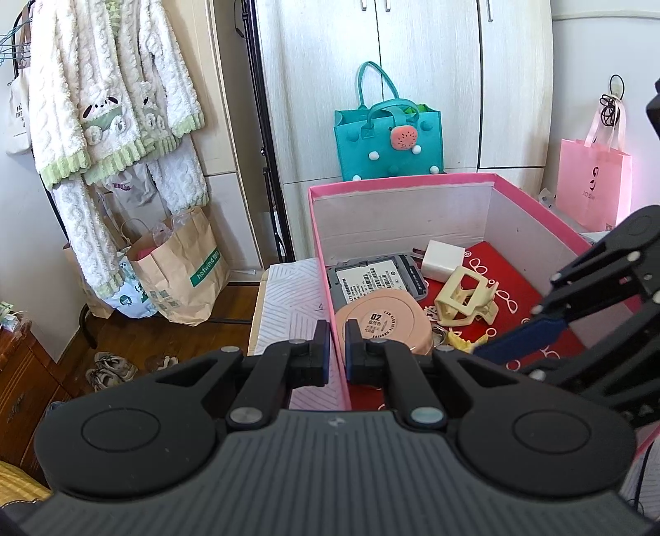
the battery @ <373, 278> observed depth ... 0.30 m
spatial distance the round pink case @ <382, 320> to the pink box @ <413, 182> ... 0.15 m
the pink paper bag @ <594, 182> distance from lens ... 0.70 m
depth to the round pink case @ <382, 320> ... 0.23 m
est. distance the pink paper bag @ <594, 182> to the white charger @ <444, 260> ... 0.86 m
the pink box @ <413, 182> z-depth ... 0.30 m
sensor-to-teal felt bag @ <388, 140> distance ... 0.78 m
